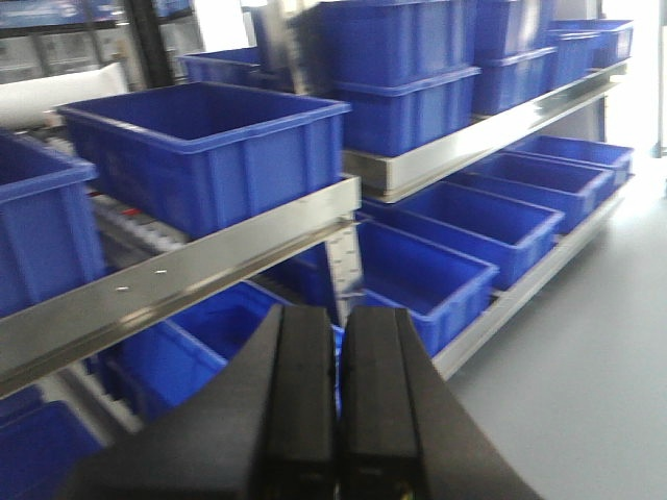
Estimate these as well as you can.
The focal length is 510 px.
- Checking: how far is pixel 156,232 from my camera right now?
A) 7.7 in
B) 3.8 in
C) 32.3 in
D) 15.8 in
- C) 32.3 in
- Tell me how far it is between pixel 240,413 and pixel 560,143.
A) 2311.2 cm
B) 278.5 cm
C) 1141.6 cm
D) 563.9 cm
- B) 278.5 cm
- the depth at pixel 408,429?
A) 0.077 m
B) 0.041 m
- A) 0.077 m
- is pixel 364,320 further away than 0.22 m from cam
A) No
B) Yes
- A) No
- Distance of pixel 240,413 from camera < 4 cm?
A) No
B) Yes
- A) No
